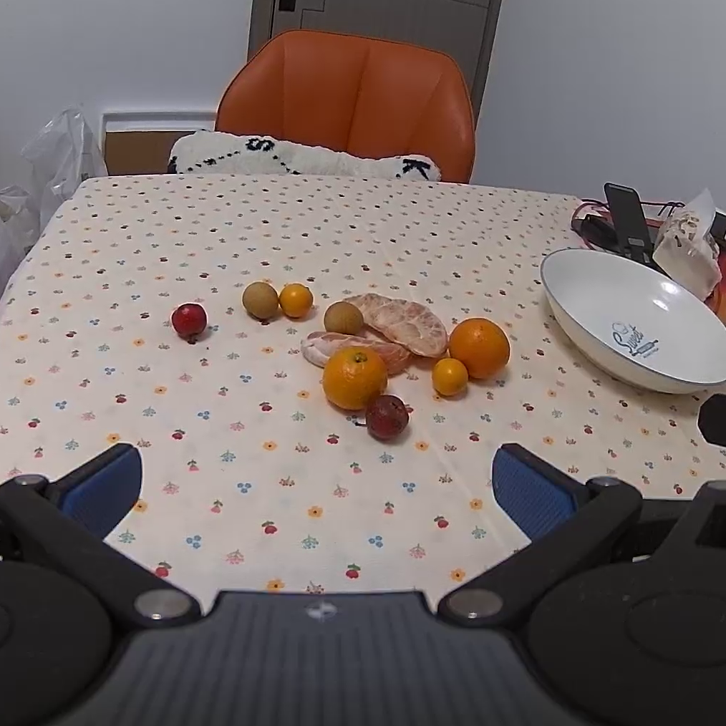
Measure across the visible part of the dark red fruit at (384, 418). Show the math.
Actual size ~ 2.6 cm
Endpoints: (370, 433), (402, 401)
Size in the image = sqrt((402 - 370)**2 + (433 - 401)**2) = 45 px
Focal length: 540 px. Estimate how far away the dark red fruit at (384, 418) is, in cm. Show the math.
Depth = focal length * actual size / size in the image = 540 * 2.6 / 45 = 31.2 cm
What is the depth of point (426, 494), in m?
0.275
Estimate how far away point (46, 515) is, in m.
0.077
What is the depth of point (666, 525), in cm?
7.8
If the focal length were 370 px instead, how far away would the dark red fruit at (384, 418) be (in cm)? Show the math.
Depth = focal length * actual size / size in the image = 370 * 2.6 / 45 = 21.4 cm
